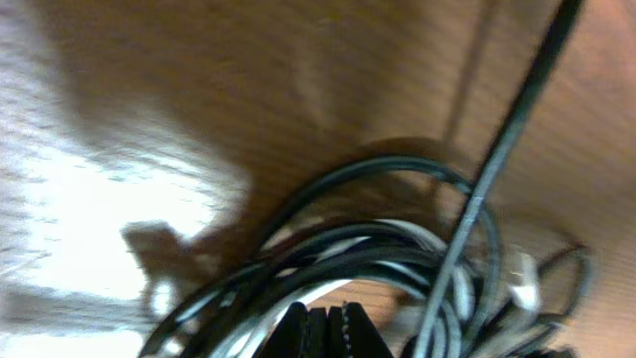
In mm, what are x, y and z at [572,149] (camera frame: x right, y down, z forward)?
(87, -10, 127)

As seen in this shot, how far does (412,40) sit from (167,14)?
5.2cm

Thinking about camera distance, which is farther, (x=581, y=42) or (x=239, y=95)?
(x=581, y=42)

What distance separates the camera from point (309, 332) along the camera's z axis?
8.0 cm

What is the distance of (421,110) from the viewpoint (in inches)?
3.88

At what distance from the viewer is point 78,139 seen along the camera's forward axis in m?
0.076

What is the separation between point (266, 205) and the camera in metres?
0.100

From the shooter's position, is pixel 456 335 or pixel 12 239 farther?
pixel 456 335

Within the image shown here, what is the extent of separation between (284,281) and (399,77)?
0.195 feet

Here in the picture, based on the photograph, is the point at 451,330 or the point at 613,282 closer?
the point at 451,330

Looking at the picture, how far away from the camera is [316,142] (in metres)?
0.094

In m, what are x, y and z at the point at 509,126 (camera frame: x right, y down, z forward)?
(0.055, -0.015, 0.107)

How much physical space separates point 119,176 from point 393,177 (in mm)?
70

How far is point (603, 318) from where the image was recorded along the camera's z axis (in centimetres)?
22.3

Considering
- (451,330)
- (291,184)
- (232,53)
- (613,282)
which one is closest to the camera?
(232,53)

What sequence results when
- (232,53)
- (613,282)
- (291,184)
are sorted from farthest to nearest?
(613,282)
(291,184)
(232,53)

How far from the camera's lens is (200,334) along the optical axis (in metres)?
0.104

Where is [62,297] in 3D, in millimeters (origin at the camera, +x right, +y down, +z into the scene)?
(-64, 30, 95)

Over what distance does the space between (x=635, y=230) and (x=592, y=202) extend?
50mm

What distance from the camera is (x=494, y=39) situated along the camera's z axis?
94 millimetres

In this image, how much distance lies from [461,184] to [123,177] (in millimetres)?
92

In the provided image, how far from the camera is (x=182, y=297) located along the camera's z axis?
108mm
